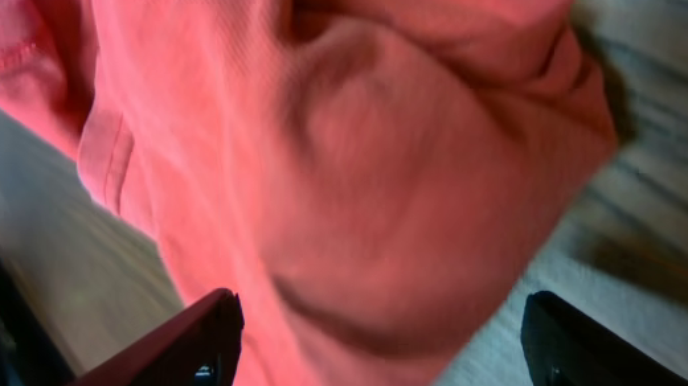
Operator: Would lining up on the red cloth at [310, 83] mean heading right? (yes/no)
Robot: no
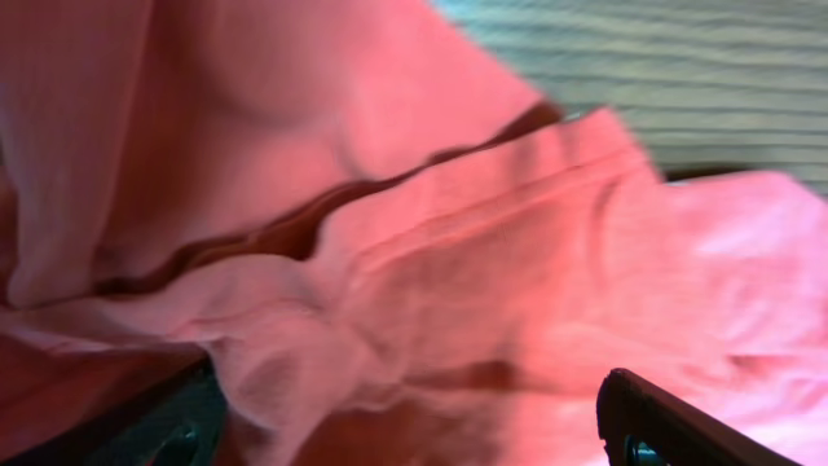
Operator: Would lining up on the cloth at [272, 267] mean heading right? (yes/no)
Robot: no
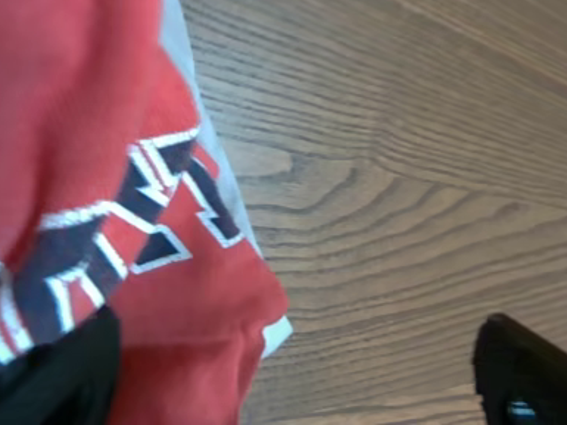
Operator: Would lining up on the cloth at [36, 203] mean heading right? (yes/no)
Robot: no
